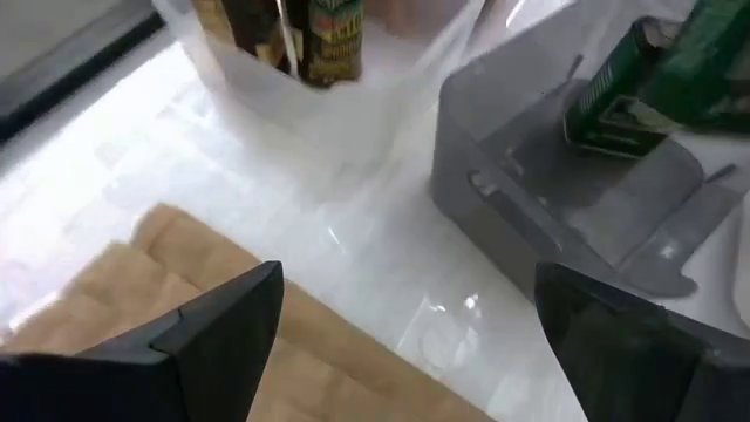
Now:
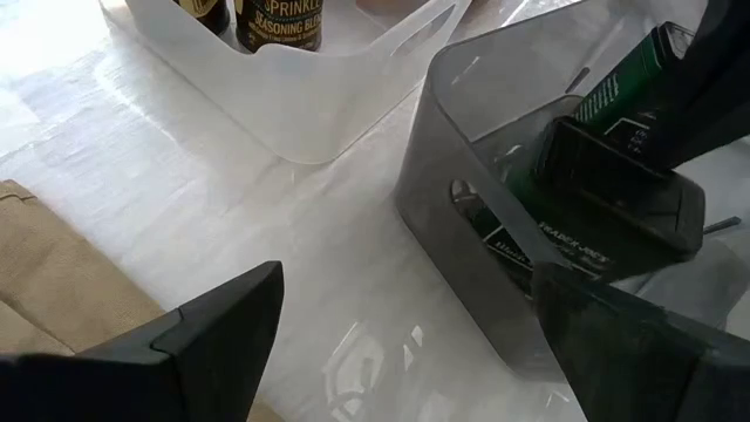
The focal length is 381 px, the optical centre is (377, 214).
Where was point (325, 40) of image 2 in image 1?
[365, 67]
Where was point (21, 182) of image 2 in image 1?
[176, 204]
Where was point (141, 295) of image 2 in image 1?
hidden
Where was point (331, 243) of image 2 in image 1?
[394, 222]
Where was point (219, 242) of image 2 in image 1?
[314, 231]
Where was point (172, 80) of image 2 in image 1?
[258, 118]
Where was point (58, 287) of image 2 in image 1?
[217, 272]
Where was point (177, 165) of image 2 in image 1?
[274, 180]
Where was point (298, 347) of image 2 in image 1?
[382, 298]
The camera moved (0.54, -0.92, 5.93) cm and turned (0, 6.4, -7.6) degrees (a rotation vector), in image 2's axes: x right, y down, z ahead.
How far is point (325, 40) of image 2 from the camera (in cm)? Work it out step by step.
Same point in image 1: (365, 67)
Lens distortion: small
Corrected for the turn = (365, 67) rotated by (0, -6.4, 7.6) degrees = (342, 63)
Parallax in y = 63 - 40 = 23 px
Pixels from centre = 63 - 214 = -151 px
Depth = (focal length * move down - pixels from centre * move ahead) / parallax = (381 * (-0.92) - (-151) * 5.93) / 23 = (-350.52 - (-895.43)) / 23 = 544.91 / 23 = 23.7 cm
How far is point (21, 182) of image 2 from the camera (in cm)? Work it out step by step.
Same point in image 1: (176, 204)
Lens distortion: small
Corrected for the turn = (176, 204) rotated by (0, -6.4, 7.6) degrees = (121, 172)
Parallax in x = 121 - 21 = 100 px
Pixels from centre = 121 - 377 = -256 px
Depth = (focal length * move right - pixels from centre * move ahead) / parallax = (381 * 0.54 - (-256) * 5.93) / 100 = (205.74 - (-1518.08)) / 100 = 1723.82 / 100 = 17.2 cm
